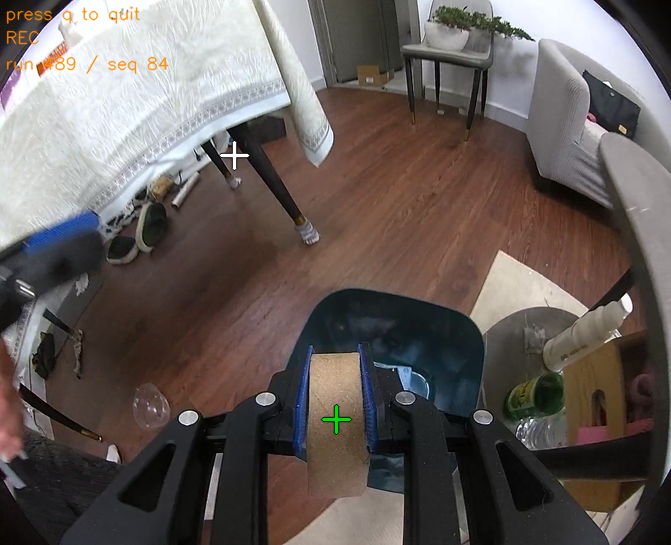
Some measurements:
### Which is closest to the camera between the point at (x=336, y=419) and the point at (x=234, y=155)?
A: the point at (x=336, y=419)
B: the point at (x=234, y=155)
A

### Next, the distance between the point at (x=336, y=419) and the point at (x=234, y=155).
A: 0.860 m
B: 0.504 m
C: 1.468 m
C

